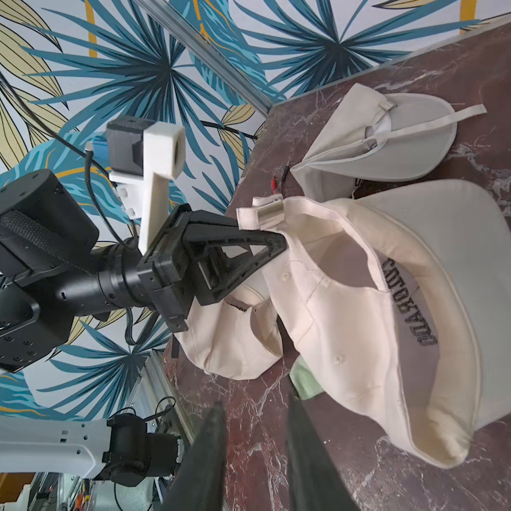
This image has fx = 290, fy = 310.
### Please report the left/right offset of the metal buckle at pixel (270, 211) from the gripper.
Right 11 mm.

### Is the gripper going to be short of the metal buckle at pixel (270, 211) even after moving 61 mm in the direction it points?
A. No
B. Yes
B

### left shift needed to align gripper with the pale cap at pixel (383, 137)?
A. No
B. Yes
A

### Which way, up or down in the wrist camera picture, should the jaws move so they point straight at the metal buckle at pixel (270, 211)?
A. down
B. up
B

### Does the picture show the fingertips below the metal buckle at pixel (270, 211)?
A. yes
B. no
A

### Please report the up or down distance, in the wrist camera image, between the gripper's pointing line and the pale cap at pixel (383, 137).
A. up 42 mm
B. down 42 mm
A

